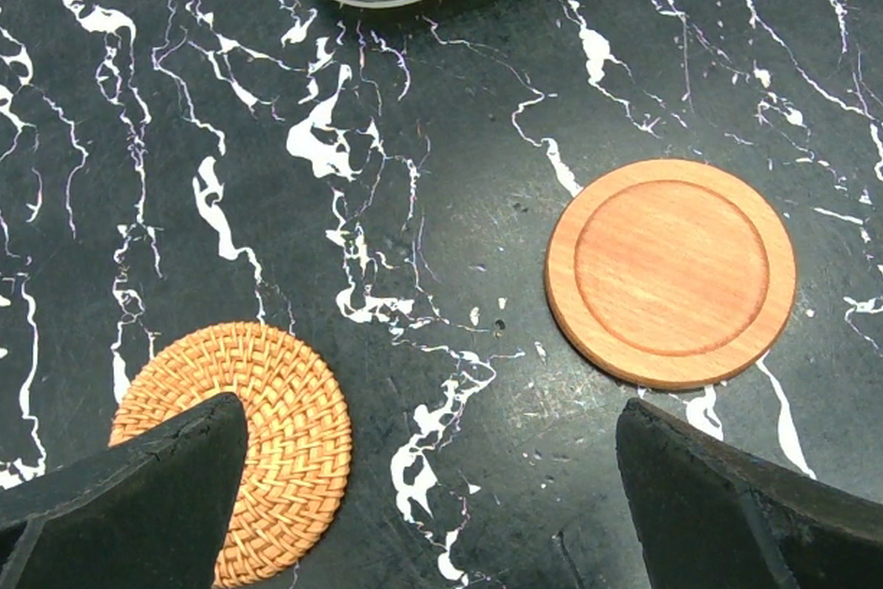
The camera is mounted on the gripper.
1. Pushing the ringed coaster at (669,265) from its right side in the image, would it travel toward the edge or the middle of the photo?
the middle
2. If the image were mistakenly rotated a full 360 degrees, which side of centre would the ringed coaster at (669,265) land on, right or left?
right
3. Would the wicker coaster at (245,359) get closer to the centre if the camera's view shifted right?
no
